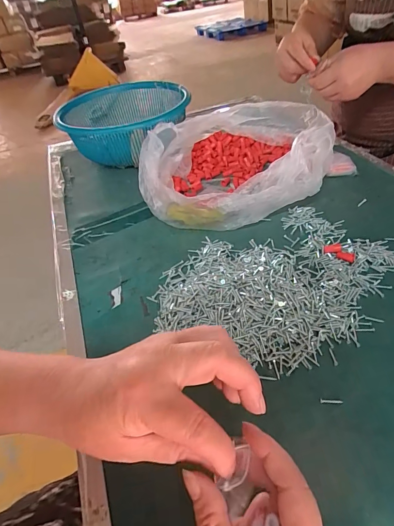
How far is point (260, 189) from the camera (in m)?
0.582
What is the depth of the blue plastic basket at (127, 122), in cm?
79.7
